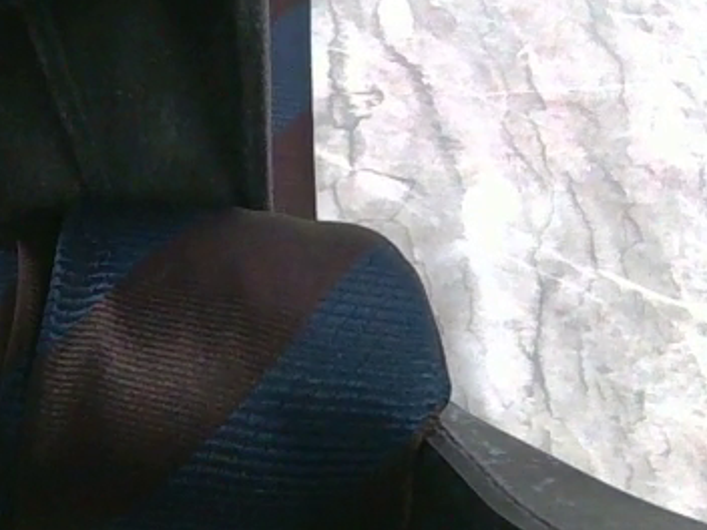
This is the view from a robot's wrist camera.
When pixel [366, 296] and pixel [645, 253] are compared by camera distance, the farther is pixel [645, 253].
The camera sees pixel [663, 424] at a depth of 176mm.
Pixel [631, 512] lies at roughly 87mm from the camera.
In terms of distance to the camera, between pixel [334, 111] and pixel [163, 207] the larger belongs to pixel [334, 111].
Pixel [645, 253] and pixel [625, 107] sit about 34mm from each other.
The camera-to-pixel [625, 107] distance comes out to 202mm.
